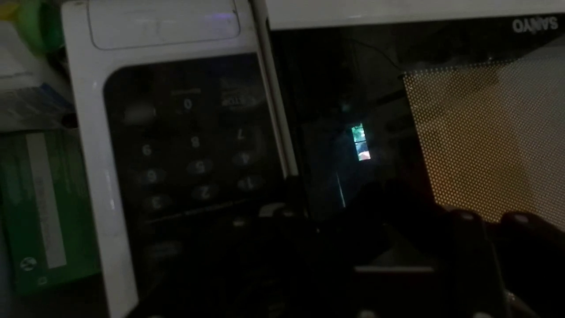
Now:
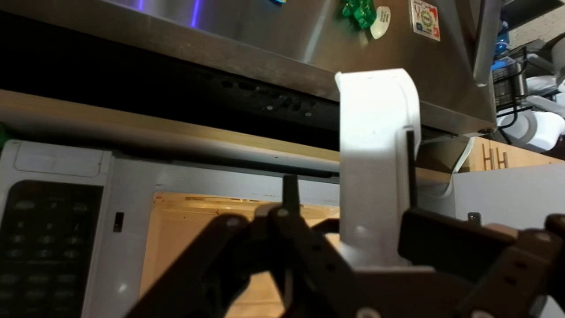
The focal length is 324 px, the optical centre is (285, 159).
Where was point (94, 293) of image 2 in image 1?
hidden
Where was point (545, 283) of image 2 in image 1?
on the gripper
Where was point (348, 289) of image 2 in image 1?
on the gripper
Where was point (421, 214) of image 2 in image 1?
on the gripper
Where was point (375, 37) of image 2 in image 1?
out of view
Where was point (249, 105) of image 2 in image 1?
out of view
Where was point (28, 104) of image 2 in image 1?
out of view
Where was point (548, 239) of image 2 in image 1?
on the gripper
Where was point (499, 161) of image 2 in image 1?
out of view
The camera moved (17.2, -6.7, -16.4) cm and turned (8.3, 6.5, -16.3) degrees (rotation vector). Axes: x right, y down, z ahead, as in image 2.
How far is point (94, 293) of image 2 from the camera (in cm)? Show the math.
In image 1: hidden, so can't triangulate
Estimated depth ≈ 34.9 cm
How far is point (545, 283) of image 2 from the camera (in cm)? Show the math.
In image 1: it moves with the camera, so can't triangulate
Estimated depth ≈ 9.3 cm
